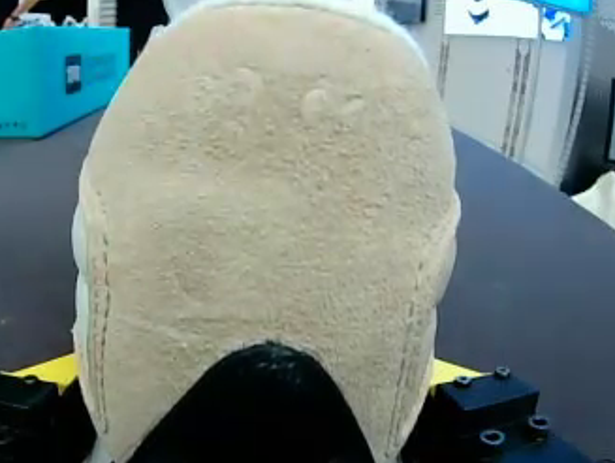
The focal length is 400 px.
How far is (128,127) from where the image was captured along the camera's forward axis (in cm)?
5.7

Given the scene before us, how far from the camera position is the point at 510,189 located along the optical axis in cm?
40.7

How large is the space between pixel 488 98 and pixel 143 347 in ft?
14.632

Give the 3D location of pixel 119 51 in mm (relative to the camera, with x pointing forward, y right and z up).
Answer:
(614, -337, 328)

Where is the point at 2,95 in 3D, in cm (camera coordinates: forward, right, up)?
(35.7, -36.6, 16.2)

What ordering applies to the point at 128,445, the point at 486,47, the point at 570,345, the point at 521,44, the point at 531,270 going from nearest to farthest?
the point at 128,445 → the point at 570,345 → the point at 531,270 → the point at 521,44 → the point at 486,47

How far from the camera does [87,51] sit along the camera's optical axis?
0.484 metres

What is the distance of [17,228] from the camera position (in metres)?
0.208

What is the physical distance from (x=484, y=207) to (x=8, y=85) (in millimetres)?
541

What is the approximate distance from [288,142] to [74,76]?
0.550 metres

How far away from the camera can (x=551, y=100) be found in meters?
2.753

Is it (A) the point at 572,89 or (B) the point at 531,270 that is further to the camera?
(A) the point at 572,89

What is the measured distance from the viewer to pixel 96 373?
0.188 ft

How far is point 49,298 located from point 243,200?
15.6 cm

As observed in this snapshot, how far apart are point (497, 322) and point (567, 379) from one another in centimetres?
5.1

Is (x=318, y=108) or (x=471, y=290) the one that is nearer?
(x=318, y=108)

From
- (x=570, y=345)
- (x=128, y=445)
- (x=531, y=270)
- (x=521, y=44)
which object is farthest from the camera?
(x=521, y=44)

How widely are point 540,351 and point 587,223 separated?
25.7 centimetres

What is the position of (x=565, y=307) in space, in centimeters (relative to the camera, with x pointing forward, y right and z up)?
(20.6, 16.1, -4.9)

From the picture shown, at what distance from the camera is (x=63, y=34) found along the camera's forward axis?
0.400 m

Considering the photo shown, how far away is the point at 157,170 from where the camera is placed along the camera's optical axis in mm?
57

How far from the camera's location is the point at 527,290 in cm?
22.1

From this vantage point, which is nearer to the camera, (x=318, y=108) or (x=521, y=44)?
(x=318, y=108)
